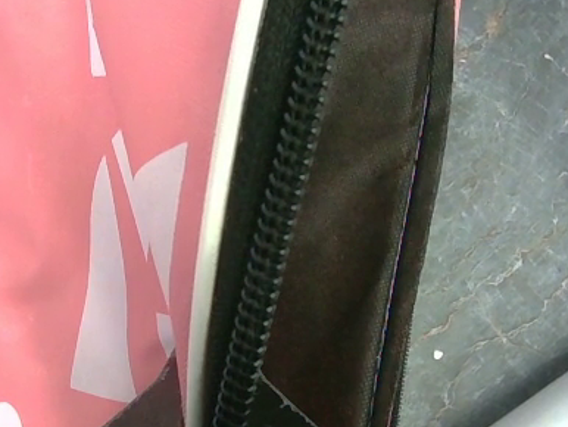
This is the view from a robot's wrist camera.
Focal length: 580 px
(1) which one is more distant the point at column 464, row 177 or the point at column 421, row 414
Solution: The point at column 464, row 177.
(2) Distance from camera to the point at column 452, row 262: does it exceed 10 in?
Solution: Yes.
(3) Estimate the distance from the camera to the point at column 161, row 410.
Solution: 3.5 in.
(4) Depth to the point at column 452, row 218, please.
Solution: 18.1 in.
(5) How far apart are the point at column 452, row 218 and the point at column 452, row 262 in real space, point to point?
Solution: 1.4 in.
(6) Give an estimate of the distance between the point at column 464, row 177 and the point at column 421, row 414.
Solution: 7.4 in.
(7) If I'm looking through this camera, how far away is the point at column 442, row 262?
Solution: 17.6 in.
